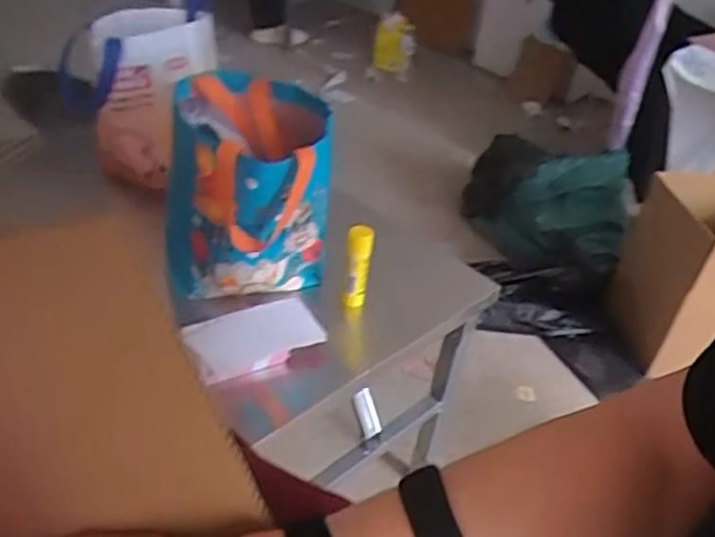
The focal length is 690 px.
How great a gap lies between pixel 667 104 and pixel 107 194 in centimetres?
166.1

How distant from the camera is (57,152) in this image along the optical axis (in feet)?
4.14

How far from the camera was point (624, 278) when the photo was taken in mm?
1769

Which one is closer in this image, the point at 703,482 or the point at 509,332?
the point at 703,482

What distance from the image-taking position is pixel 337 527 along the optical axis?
35.9 cm

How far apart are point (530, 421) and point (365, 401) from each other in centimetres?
68.7

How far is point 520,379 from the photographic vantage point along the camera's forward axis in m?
1.60

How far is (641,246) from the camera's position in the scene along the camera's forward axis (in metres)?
1.74

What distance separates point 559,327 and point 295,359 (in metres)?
1.05

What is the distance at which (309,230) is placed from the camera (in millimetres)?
913

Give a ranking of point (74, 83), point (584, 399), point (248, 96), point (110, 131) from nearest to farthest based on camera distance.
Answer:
point (248, 96)
point (110, 131)
point (74, 83)
point (584, 399)

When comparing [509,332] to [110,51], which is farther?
[509,332]

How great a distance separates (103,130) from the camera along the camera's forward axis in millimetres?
1084

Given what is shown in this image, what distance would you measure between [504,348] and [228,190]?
39.05 inches

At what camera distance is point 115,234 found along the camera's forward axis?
1190mm

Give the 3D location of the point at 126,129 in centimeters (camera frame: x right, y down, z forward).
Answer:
(-36.1, -21.7, 108.6)

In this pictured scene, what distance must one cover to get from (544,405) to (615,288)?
1.326 ft

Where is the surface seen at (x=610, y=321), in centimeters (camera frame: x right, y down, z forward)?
(64.6, 13.5, 177.5)

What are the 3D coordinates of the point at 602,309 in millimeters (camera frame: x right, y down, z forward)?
(634, 107, 1795)

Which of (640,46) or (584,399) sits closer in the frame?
(584,399)

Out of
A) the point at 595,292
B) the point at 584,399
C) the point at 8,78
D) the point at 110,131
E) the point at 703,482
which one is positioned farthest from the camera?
the point at 8,78

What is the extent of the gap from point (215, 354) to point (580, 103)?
2.21 m

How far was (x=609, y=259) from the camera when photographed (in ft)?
6.21
